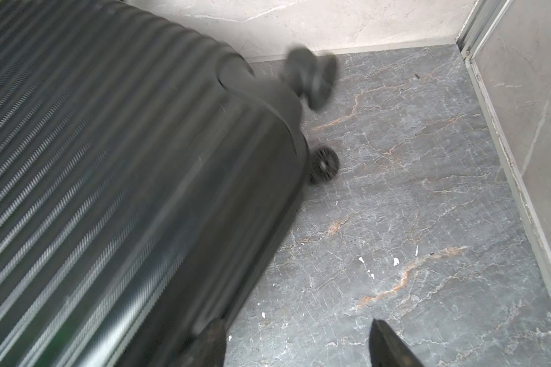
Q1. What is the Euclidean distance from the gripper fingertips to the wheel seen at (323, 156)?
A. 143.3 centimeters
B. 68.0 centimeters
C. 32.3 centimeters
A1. C

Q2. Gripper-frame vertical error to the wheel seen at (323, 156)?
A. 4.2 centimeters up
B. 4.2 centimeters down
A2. B

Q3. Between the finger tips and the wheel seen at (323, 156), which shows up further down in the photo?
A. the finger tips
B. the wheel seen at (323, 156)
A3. A

